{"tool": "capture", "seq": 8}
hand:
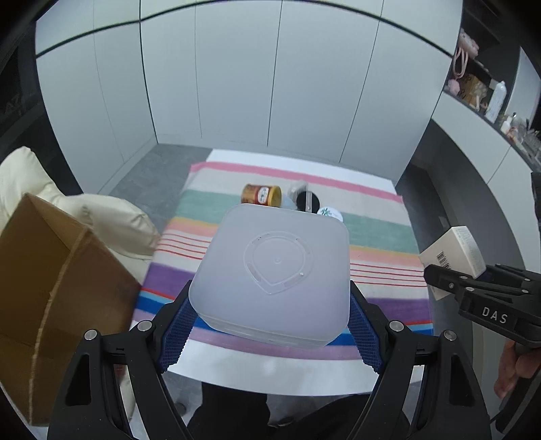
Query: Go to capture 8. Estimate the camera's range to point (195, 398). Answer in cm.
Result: Approx. 50.5 cm.
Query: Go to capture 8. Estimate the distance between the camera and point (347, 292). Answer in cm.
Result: Approx. 9.3 cm.
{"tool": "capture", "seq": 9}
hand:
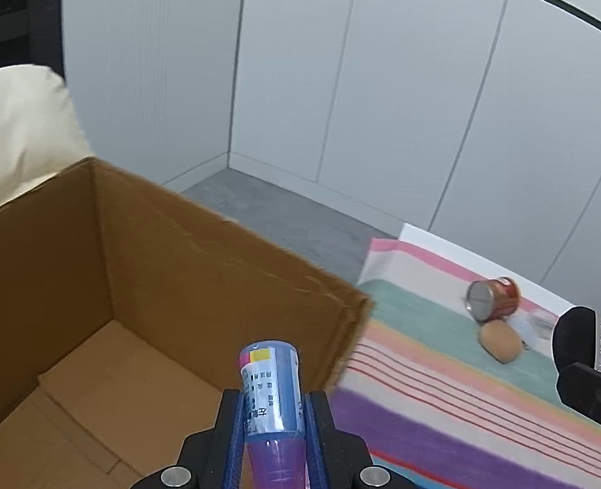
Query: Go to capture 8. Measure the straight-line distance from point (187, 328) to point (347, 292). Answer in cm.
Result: Approx. 8.0 cm.
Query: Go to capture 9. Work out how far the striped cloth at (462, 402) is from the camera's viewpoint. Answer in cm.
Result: Approx. 37.7 cm.
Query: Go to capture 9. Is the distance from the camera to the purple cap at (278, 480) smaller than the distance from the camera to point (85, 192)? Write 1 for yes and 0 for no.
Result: 1
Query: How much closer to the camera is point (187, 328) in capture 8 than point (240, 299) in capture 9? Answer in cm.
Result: 21.1 cm.
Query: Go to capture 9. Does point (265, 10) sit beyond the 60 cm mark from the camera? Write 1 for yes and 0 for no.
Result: 1
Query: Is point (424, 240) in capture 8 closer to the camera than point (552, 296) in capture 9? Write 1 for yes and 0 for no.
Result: 0
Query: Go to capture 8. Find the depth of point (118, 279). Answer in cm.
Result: Approx. 23.7 cm.
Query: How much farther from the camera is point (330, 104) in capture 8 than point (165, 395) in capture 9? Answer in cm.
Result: 56.7 cm.
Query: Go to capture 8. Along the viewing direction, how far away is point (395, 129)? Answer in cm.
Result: Approx. 91.7 cm.
